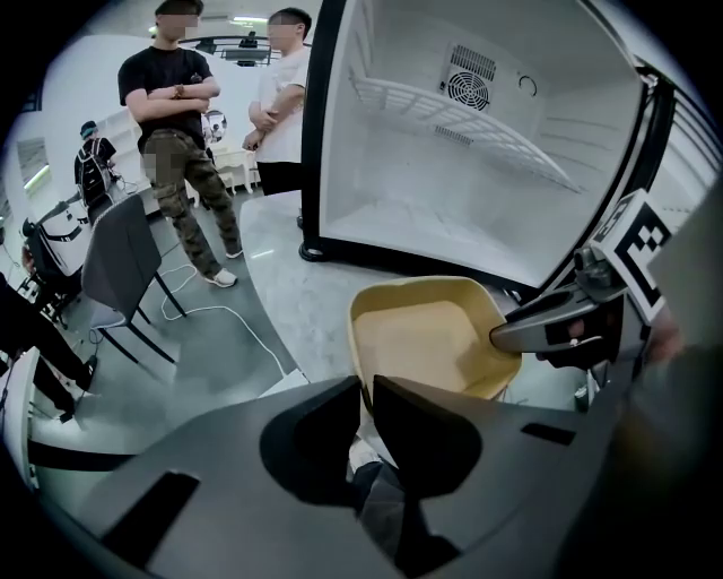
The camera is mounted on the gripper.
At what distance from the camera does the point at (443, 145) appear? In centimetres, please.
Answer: 25.3 centimeters.
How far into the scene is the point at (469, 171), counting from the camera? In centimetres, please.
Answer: 27.8 centimeters.
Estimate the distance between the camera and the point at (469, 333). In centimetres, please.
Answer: 16.9 centimeters.
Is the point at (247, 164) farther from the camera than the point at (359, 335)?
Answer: Yes.
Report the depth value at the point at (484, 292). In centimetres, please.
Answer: 16.6 centimeters.
